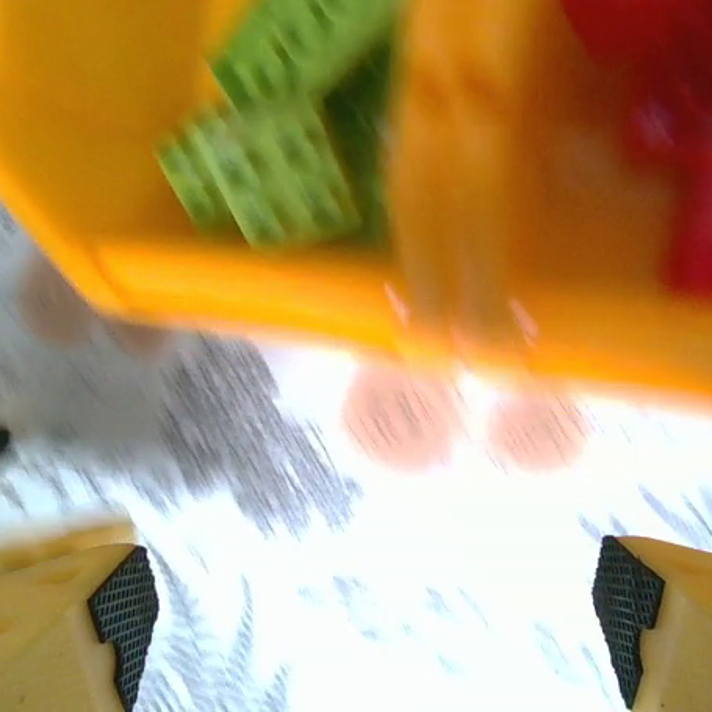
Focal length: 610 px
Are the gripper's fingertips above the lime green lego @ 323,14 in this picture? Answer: No.
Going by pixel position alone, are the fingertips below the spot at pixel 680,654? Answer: No.
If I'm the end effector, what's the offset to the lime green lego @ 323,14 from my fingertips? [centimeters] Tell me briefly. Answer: It needs 1.2 centimeters left, 8.1 centimeters up and 11.3 centimeters forward.
